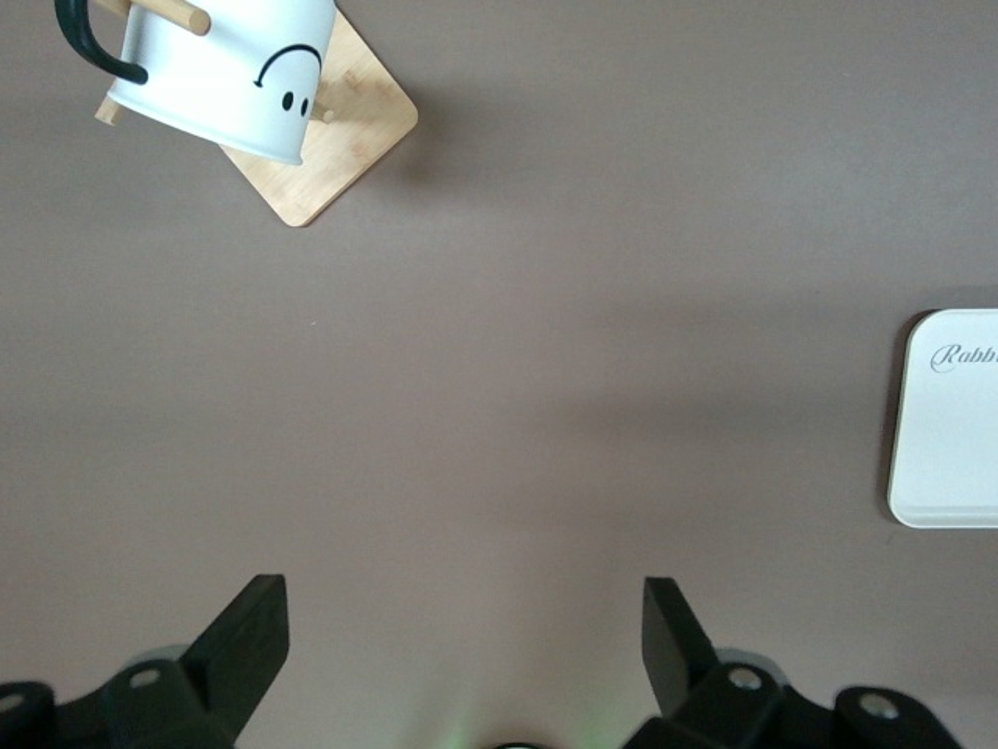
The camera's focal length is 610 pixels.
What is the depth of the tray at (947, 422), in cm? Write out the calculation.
Actual span ≈ 22.2 cm
Edge pixels: (942, 309), (942, 528)
Span in pixels = 528 − 309 = 219 px
Distance = focal length × actual span ÷ span in pixels = 610 × 22.2 ÷ 219 = 61.8 cm
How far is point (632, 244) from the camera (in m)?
0.561
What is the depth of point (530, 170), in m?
0.549
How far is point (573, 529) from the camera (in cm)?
62.4
